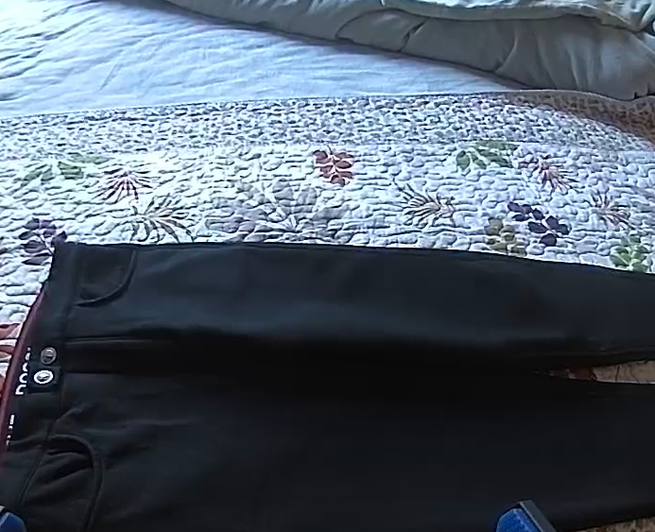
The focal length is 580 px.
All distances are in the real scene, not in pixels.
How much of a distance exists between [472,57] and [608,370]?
0.747 meters

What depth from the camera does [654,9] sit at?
98.3cm

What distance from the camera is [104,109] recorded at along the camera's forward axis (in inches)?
36.42

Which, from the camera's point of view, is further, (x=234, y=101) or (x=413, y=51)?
(x=413, y=51)

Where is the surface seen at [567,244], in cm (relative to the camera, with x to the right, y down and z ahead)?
(30.8, -3.4, 70.0)

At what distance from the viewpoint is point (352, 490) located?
429 millimetres

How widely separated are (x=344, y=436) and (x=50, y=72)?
0.985 metres

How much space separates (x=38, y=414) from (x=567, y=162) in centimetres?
81.2

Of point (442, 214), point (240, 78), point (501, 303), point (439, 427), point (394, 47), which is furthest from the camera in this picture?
point (394, 47)

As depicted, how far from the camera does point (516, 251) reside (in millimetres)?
680

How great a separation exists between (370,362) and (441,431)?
0.091m

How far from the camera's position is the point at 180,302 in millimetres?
554

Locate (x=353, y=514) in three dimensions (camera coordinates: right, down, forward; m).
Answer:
(0.022, 0.187, 0.412)

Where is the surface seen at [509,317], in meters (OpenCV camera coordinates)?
(0.190, 0.050, 0.581)

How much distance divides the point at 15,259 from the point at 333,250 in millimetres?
365

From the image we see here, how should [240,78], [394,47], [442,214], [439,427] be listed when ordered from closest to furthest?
[439,427], [442,214], [240,78], [394,47]

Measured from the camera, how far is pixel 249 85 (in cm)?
101.4

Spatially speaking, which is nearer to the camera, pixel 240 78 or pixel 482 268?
pixel 482 268

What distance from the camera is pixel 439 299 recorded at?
0.594 m

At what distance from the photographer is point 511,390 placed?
1.705 feet

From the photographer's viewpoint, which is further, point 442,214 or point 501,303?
point 442,214

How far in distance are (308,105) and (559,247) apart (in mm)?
477

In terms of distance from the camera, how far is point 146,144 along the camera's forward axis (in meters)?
0.832
